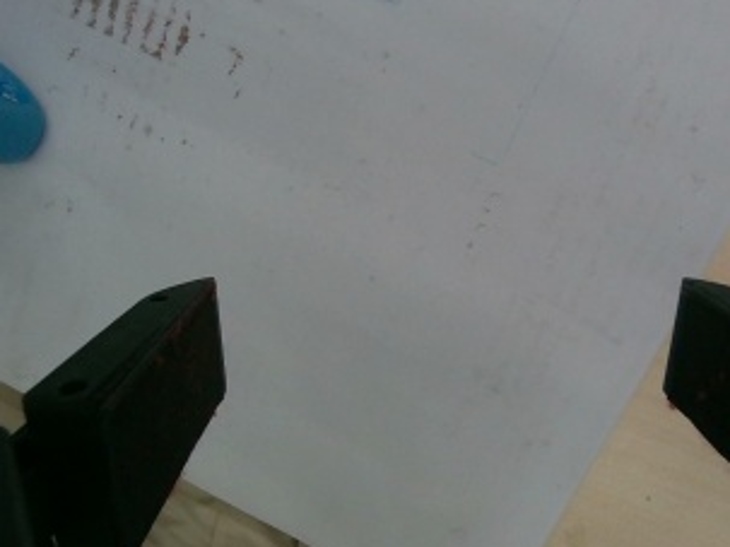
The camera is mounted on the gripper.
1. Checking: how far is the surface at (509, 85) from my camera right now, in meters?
0.283 meters
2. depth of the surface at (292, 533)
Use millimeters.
340 millimeters
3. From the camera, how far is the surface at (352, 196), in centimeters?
30.5 centimeters
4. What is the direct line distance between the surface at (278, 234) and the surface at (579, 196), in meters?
0.175 meters
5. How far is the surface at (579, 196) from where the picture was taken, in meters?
0.284 meters
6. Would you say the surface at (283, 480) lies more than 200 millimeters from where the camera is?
Yes
